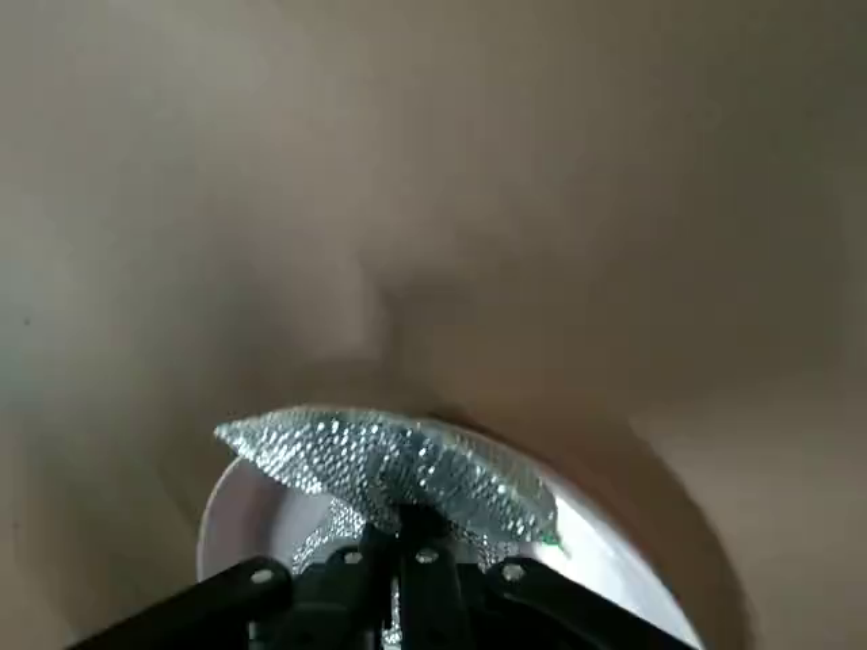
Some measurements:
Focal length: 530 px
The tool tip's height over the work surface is 1.6 centimetres.
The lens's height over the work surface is 13.5 centimetres.
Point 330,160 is 0.0 centimetres above the work surface.
